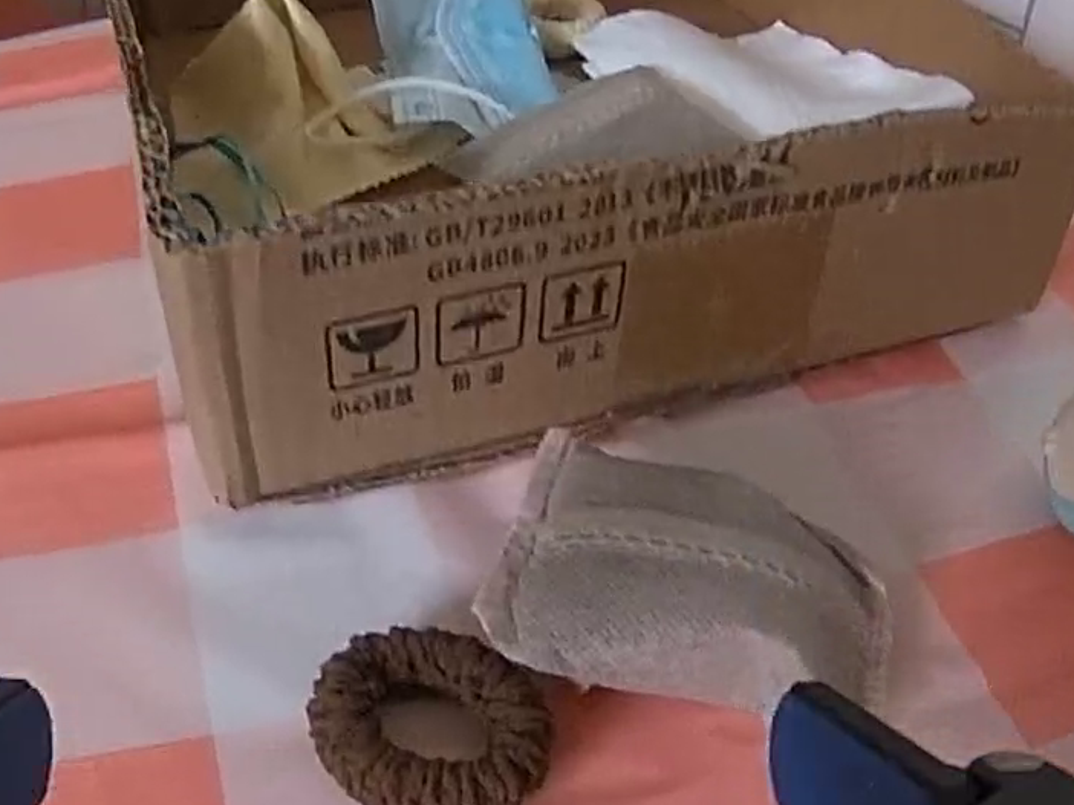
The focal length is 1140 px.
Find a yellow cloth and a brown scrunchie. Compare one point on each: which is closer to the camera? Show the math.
Yellow cloth: at (273, 100), depth ≈ 33.3 cm
Brown scrunchie: at (433, 727), depth ≈ 22.2 cm
Comparison: 22.2 < 33.3
Answer: brown scrunchie
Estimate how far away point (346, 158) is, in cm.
32.9
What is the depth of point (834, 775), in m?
0.117
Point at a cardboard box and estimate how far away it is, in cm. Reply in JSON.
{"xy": [732, 299], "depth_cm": 26.5}
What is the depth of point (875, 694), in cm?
22.2
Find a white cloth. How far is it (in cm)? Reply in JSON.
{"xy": [762, 84], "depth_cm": 34.5}
